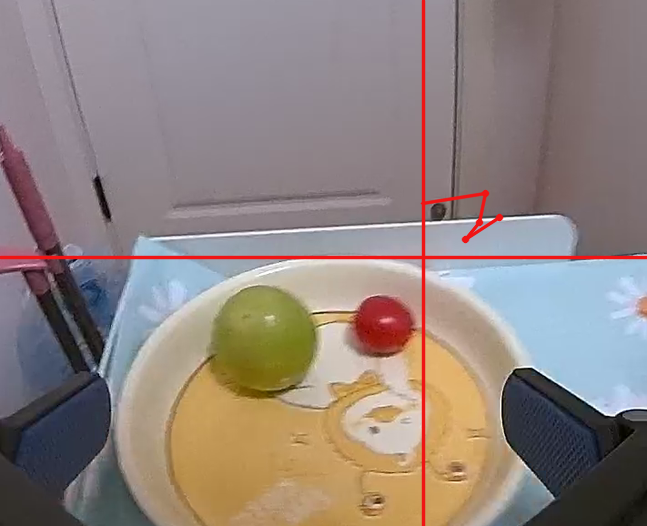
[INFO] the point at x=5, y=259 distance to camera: 529 millimetres
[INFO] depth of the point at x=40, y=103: 1239 millimetres
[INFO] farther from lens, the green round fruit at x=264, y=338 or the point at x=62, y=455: the green round fruit at x=264, y=338
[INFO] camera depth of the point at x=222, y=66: 1239 millimetres
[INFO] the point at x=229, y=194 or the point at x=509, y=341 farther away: the point at x=229, y=194
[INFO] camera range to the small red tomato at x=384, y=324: 356 millimetres
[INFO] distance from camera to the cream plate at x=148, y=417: 323 millimetres
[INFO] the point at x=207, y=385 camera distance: 355 millimetres
